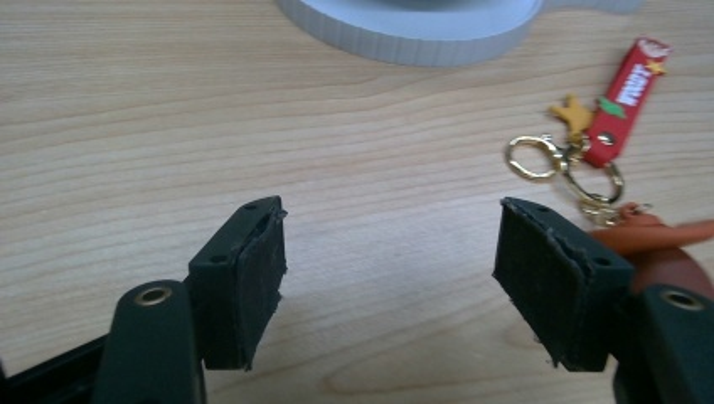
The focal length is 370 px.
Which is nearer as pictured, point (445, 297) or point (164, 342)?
point (164, 342)

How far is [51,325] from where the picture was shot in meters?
0.108

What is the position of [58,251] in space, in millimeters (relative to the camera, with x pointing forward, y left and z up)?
(120, 99, -16)

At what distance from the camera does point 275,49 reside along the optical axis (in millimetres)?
187

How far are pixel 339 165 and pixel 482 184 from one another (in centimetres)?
6.0

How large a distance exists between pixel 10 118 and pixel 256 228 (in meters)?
0.141

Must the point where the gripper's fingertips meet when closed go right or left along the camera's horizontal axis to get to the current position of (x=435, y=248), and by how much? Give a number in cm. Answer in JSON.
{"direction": "right", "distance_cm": 1.9}

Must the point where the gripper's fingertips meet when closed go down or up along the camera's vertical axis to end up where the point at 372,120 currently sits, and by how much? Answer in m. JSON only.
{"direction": "up", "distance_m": 0.045}

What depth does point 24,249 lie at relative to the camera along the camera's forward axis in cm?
11.9

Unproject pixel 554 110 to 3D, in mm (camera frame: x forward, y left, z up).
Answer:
(178, -97, 45)

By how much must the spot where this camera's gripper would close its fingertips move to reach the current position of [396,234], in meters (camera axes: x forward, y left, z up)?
(0.022, -0.005, -0.005)

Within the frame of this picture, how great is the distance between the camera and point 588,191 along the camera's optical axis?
0.156m

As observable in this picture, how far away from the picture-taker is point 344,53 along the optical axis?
0.191 metres

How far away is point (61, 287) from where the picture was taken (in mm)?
114

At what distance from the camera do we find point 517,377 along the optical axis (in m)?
0.113

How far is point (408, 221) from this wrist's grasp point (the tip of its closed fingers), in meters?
0.028

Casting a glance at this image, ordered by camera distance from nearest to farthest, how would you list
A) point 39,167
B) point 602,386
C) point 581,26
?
point 602,386 < point 39,167 < point 581,26

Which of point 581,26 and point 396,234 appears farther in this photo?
point 581,26

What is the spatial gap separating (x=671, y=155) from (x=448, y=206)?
11.9cm

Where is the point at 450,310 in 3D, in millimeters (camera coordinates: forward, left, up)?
(122, -31, -36)

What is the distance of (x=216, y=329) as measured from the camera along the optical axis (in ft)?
0.225

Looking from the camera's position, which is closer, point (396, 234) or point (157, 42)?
point (396, 234)

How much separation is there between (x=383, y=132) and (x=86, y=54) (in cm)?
14.5

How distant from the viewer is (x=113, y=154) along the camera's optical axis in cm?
14.3

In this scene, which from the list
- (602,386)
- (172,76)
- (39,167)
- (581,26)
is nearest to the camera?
(602,386)

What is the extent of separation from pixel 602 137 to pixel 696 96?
0.087 m
